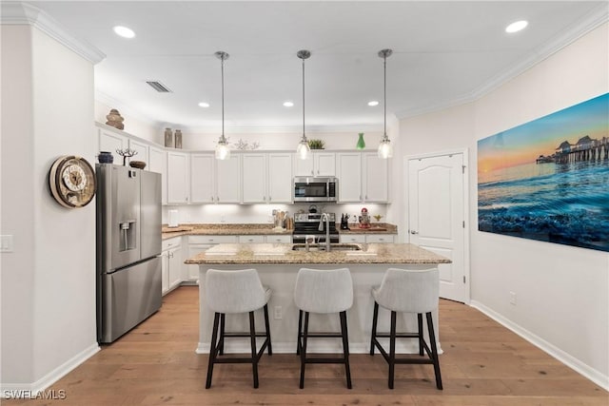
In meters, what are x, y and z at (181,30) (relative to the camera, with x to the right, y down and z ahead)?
(-1.05, -1.47, 2.43)

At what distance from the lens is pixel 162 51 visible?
9.05ft

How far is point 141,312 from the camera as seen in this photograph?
10.8ft

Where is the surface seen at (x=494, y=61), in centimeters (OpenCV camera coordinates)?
(200, -149, 299)

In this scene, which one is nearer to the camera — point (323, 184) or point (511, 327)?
point (511, 327)

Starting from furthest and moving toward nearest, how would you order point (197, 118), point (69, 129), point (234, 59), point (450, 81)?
point (197, 118)
point (450, 81)
point (234, 59)
point (69, 129)

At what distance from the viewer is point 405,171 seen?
4.58 meters

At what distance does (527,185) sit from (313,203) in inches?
127

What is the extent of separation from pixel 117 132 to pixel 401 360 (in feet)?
13.3

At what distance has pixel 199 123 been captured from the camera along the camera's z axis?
5.26 metres

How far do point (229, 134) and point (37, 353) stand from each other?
4.20m

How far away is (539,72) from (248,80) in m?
3.06

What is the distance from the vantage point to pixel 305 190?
200 inches

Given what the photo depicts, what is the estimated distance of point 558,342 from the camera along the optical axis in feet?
8.48

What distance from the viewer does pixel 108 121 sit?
3.64 m

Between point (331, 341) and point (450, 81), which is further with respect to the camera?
point (450, 81)

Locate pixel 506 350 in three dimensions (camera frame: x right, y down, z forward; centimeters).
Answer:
(194, 141, 272)

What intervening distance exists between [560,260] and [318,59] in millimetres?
2964

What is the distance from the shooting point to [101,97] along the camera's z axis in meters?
3.80

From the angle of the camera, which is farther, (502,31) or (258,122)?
(258,122)

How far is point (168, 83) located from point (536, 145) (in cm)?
412

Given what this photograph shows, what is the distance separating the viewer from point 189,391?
2164 millimetres

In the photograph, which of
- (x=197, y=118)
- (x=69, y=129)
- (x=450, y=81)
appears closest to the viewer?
(x=69, y=129)
